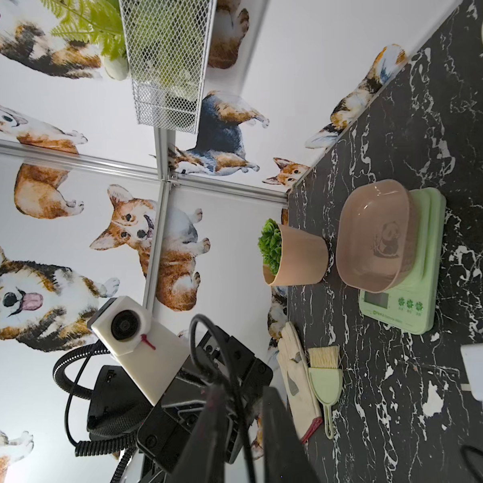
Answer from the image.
The gap between the jaw tips and the scale located at column 403, row 306 is about thirty-six centimetres.
